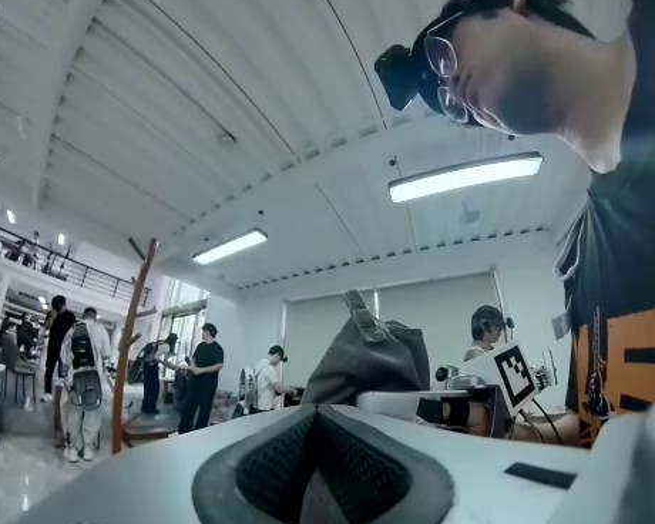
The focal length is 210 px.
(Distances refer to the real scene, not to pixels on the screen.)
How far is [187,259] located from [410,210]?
339.2cm

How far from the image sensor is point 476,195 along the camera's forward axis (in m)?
2.023

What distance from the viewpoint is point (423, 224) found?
250.4 centimetres

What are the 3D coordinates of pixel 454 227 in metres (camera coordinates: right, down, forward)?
(1.581, -0.470, 2.515)

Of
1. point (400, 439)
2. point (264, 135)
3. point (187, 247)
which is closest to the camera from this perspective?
point (400, 439)

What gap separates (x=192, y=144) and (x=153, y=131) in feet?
1.179

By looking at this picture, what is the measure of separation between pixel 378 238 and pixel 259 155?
173.2cm

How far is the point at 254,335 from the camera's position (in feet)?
12.651

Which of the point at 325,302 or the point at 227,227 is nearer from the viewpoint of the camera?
the point at 227,227

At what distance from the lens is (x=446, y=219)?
7.915 ft

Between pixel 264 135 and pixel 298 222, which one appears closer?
pixel 264 135

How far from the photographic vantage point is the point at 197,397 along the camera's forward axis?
7.683 ft

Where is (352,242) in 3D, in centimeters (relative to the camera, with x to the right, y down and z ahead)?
(33.5, -26.2, 291.0)

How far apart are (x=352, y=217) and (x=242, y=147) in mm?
1342

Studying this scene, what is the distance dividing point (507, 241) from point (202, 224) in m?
3.993

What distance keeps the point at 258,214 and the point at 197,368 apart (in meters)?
2.250

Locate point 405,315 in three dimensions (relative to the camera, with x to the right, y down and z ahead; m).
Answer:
(1.156, 0.765, 3.020)

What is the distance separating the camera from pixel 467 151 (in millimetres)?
1597

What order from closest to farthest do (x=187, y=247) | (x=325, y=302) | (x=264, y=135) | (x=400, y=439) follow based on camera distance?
1. (x=400, y=439)
2. (x=264, y=135)
3. (x=187, y=247)
4. (x=325, y=302)

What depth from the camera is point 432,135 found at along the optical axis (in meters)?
1.526

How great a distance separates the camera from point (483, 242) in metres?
2.735

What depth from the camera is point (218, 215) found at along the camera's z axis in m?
2.247

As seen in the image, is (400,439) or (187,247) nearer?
(400,439)
